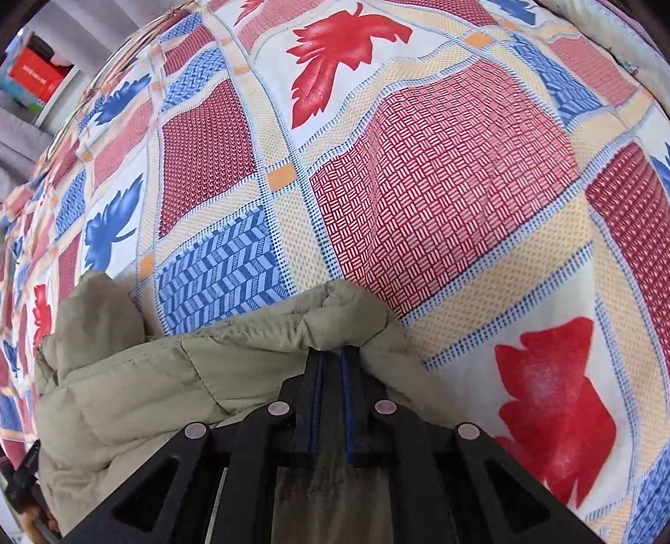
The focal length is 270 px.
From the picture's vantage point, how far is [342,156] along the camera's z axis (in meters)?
0.141

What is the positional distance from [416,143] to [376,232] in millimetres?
49

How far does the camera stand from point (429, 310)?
0.341ft

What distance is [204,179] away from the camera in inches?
7.11

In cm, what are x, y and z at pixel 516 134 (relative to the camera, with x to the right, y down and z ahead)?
(8.6, -6.7, 9.5)

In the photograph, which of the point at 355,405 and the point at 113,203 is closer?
the point at 355,405

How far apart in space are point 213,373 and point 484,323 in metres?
0.120

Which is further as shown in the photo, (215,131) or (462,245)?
(215,131)

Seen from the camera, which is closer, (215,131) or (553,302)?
(553,302)

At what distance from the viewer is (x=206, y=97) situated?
217mm

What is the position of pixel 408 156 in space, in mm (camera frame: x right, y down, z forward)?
(34, -55, 117)

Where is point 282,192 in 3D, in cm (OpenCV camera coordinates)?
(-3.0, -4.6, 15.1)

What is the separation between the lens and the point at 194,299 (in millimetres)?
147

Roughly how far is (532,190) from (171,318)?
20.9 cm

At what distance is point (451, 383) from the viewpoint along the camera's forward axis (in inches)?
3.69

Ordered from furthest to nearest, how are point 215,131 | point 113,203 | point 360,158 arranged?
point 113,203 > point 215,131 > point 360,158

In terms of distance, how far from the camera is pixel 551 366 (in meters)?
0.075

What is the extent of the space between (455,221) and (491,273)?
0.026 metres

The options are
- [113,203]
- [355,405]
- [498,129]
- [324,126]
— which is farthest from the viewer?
[113,203]

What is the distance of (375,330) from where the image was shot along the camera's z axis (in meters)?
0.105

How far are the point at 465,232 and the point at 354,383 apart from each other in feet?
0.239

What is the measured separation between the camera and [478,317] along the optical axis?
94mm
